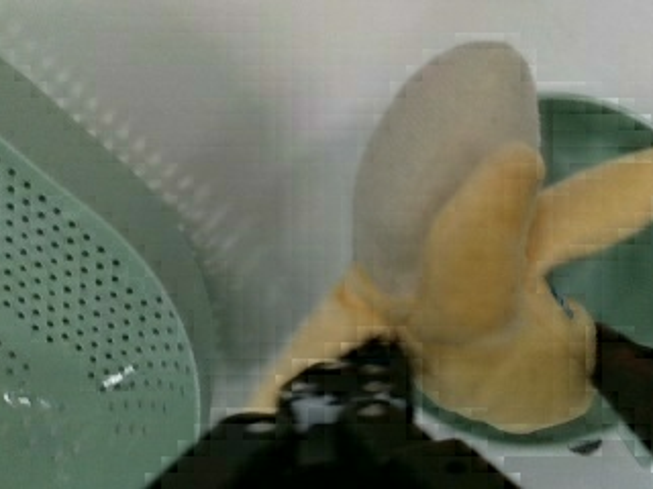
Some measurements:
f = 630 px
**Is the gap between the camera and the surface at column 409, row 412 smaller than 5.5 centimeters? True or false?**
False.

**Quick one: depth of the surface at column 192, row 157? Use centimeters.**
~27.9 centimeters.

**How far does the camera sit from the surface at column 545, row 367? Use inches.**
~5.8 inches.

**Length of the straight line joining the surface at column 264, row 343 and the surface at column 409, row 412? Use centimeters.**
~16.1 centimeters.

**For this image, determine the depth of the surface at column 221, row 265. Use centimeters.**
~27.2 centimeters.

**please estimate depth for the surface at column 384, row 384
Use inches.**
~4.8 inches.

